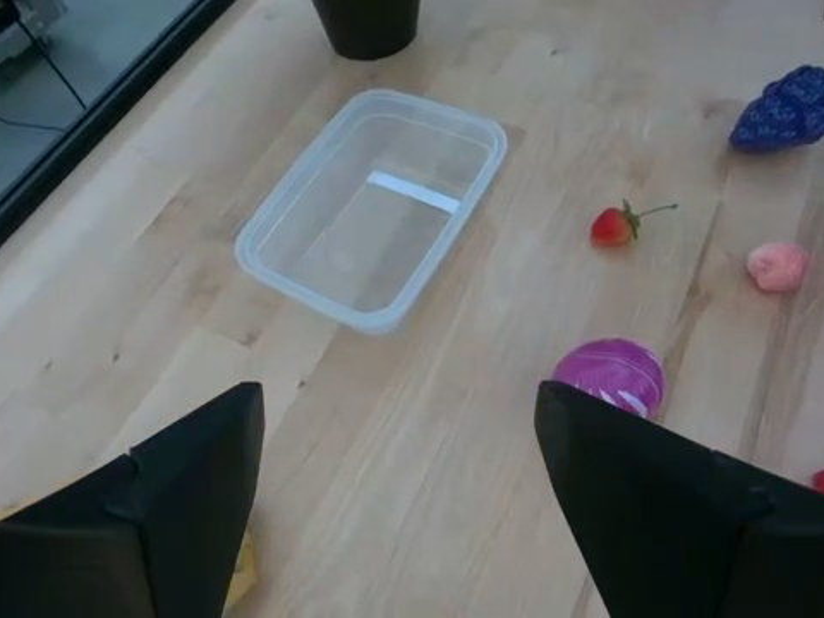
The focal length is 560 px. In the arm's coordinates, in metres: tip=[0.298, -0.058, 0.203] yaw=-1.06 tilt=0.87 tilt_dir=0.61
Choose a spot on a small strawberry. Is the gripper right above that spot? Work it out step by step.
Small strawberry: pixel (615, 229)
Going straight down, the gripper lands at: (423, 548)
Offset right in the picture ≈ 0.134 m
Offset up in the picture ≈ 0.185 m
Picture right, in the arm's axes = (cos(yaw), sin(yaw)) = (cos(-1.06), sin(-1.06)) = (0.489, -0.872)
Picture up, in the arm's axes = (-sin(yaw), cos(yaw)) = (0.872, 0.489)
Move = offset right * picture right + offset up * picture up = 0.134 * (0.489, -0.872) + 0.185 * (0.872, 0.489) = (0.227, -0.026) m
New position = tip + move = (0.298, -0.058) + (0.227, -0.026) = (0.525, -0.084) m
Distance to move = sqrt(0.227^2 + (-0.026)^2) = 0.228 m
Lined up (within 0.02 m)? 0.228 >= 0.02, so no
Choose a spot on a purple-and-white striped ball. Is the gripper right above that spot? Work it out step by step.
Purple-and-white striped ball: pixel (611, 368)
Going straight down, the gripper lands at: (423, 548)
Offset right in the picture ≈ 0.101 m
Offset up in the picture ≈ 0.078 m
Picture right, in the arm's axes = (cos(yaw), sin(yaw)) = (cos(-1.06), sin(-1.06)) = (0.489, -0.872)
Picture up, in the arm's axes = (-sin(yaw), cos(yaw)) = (0.872, 0.489)
Move = offset right * picture right + offset up * picture up = 0.101 * (0.489, -0.872) + 0.078 * (0.872, 0.489) = (0.117, -0.050) m
New position = tip + move = (0.298, -0.058) + (0.117, -0.050) = (0.415, -0.108) m
Distance to move = sqrt(0.117^2 + (-0.050)^2) = 0.127 m
Lined up (within 0.02 m)? 0.127 >= 0.02, so no
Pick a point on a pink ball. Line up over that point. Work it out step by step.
Pink ball: pixel (780, 258)
Going straight down, the gripper lands at: (423, 548)
Offset right in the picture ≈ 0.215 m
Offset up in the picture ≈ 0.148 m
Picture right, in the arm's axes = (cos(yaw), sin(yaw)) = (cos(-1.06), sin(-1.06)) = (0.489, -0.872)
Picture up, in the arm's axes = (-sin(yaw), cos(yaw)) = (0.872, 0.489)
Move = offset right * picture right + offset up * picture up = 0.215 * (0.489, -0.872) + 0.148 * (0.872, 0.489) = (0.234, -0.115) m
New position = tip + move = (0.298, -0.058) + (0.234, -0.115) = (0.532, -0.173) m
Distance to move = sqrt(0.234^2 + (-0.115)^2) = 0.261 m
Lined up before the move (within 0.02 m)? 0.261 >= 0.02, so no
